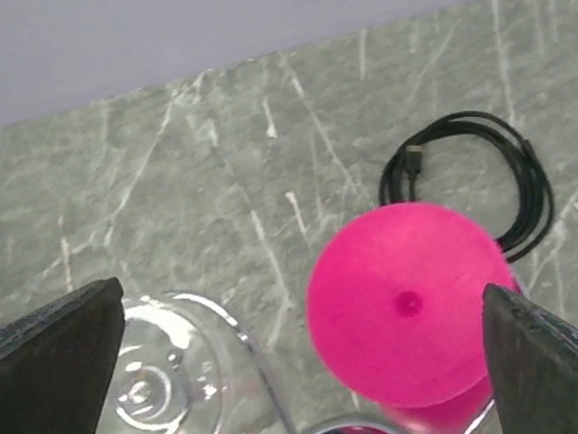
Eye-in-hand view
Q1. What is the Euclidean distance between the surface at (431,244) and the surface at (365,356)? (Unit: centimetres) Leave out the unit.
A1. 4.8

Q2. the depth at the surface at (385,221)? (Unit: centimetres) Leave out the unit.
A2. 23.6

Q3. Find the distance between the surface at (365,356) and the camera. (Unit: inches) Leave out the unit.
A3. 8.7

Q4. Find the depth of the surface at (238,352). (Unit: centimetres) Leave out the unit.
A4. 55.9

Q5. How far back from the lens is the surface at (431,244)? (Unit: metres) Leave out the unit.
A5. 0.229

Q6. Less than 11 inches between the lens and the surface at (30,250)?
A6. Nope.

